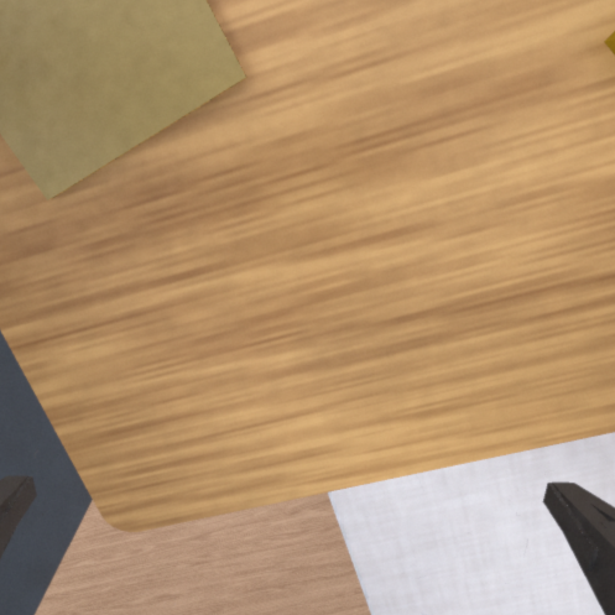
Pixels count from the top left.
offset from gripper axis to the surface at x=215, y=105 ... 2 cm left / 7 cm up
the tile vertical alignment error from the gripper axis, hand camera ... 8 cm up
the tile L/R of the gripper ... Left
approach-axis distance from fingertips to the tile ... 9 cm
